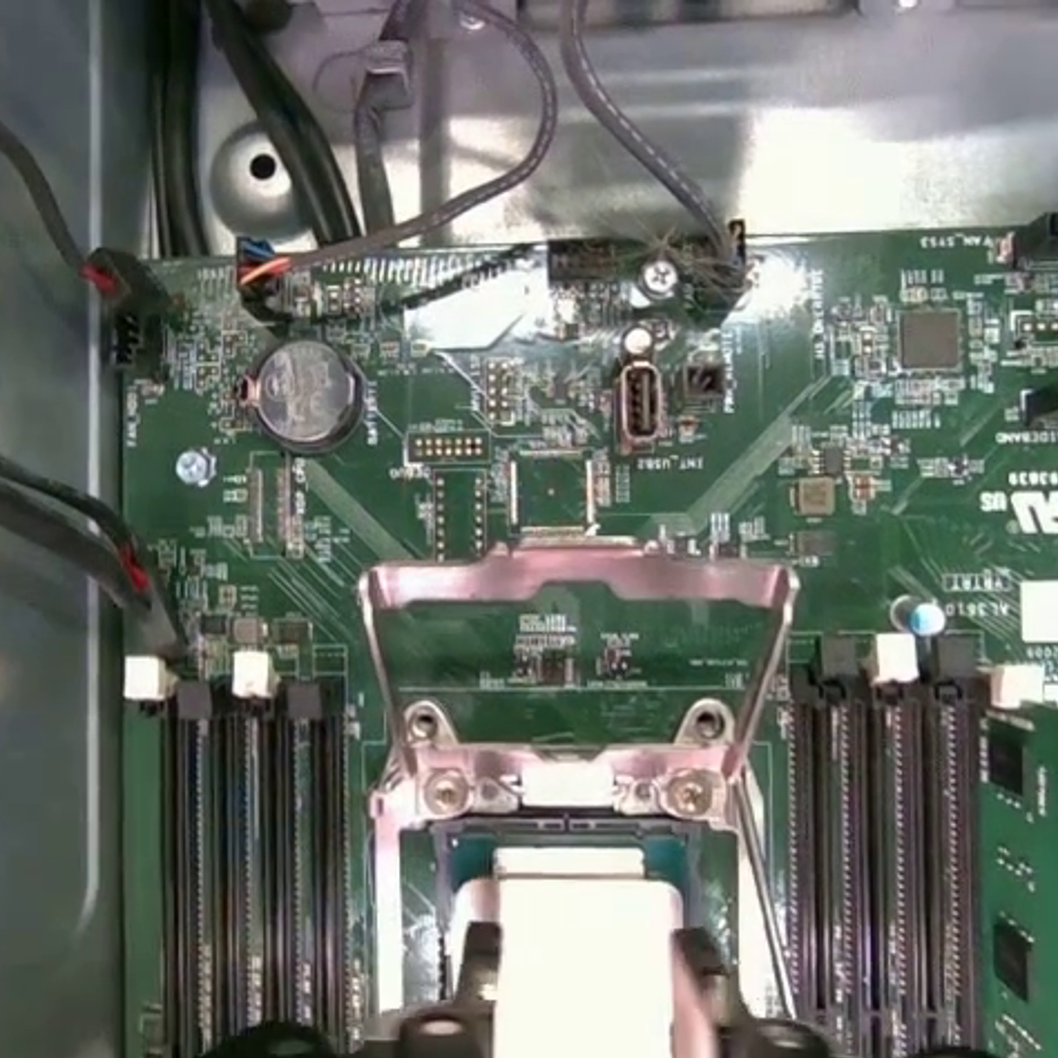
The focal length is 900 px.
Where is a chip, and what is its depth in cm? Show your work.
Pixel: (929, 333)
Opposite edges: (900, 339), (960, 339)
Apparent size = 960 - 900 = 60 px
Real size ≈ 1.1 cm
Depth = focal length · real size / apparent size = 900 · 1.1 / 60 = 16.5 cm
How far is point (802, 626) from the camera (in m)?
0.171
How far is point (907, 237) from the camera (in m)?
0.172
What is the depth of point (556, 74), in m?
0.193
